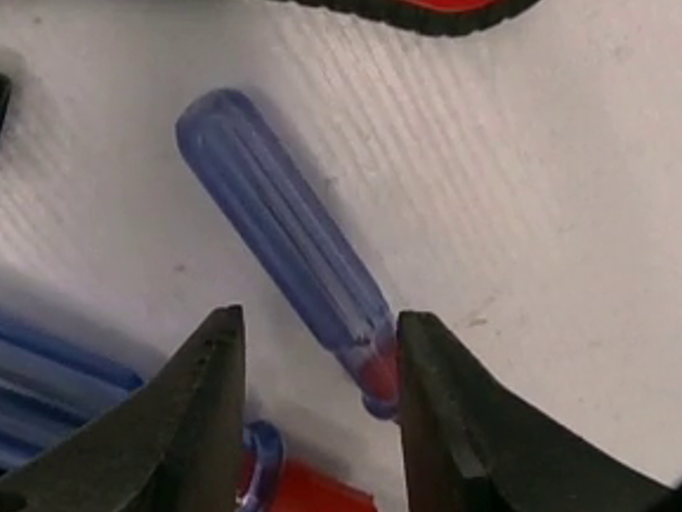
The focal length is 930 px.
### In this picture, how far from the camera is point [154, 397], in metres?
0.106

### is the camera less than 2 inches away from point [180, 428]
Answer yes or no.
No.

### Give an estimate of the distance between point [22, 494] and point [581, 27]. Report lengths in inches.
5.1

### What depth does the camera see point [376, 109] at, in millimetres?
164

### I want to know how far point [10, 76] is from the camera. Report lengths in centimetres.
14.8

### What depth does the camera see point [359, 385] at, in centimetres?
17.9

